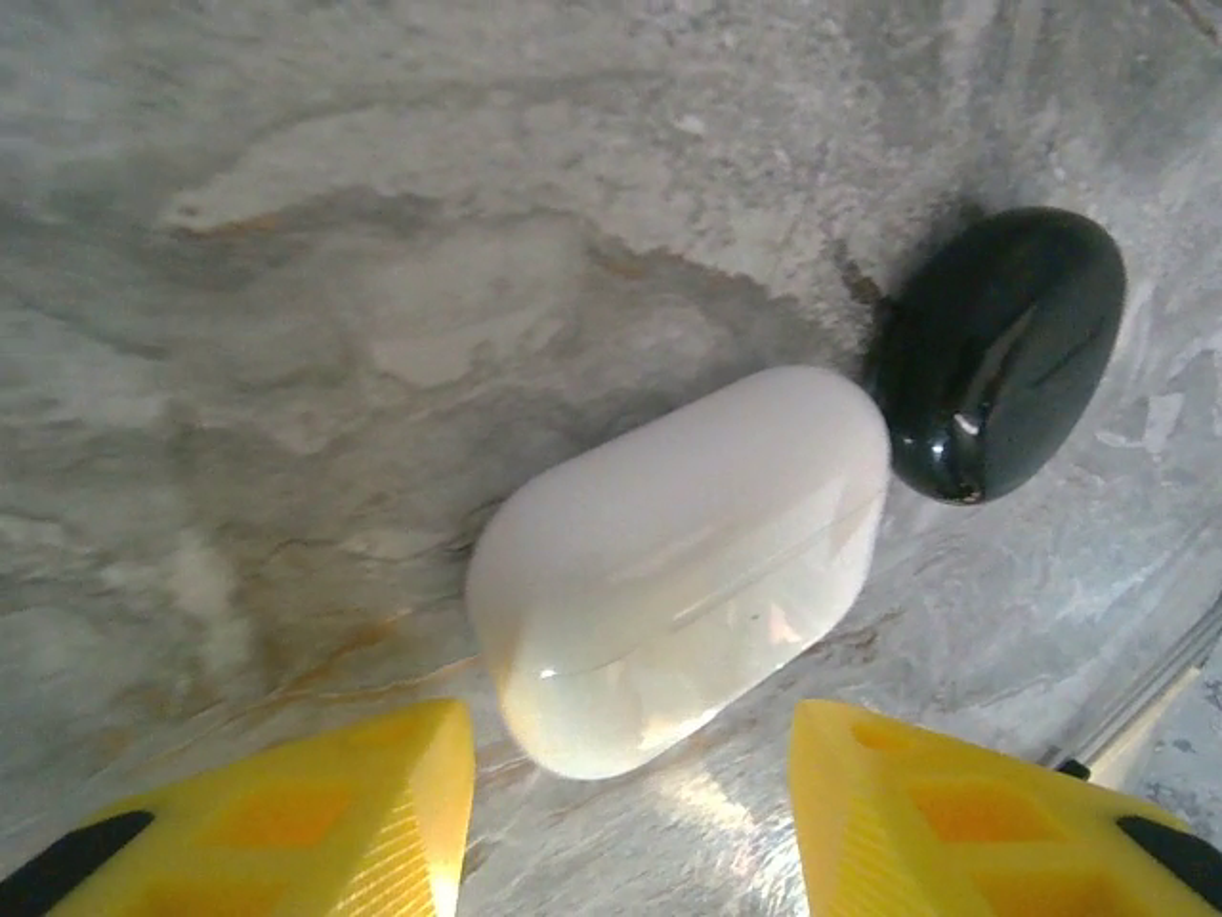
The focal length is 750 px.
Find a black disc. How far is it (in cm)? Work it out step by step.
Position in the image: (997, 354)
Edge pixels: (919, 492), (1060, 210)
Apparent size = sqrt((1060 - 919)^2 + (492 - 210)^2) = 315 px
True size: about 4.9 cm
Depth = focal length * true size / apparent size = 750 * 4.9 / 315 = 11.7 cm
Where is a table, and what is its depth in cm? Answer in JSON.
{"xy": [287, 287], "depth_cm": 6.7}
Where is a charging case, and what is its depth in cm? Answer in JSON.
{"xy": [678, 564], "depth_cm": 8.9}
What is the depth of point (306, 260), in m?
0.067
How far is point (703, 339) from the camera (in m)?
0.101
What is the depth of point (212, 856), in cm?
5.9
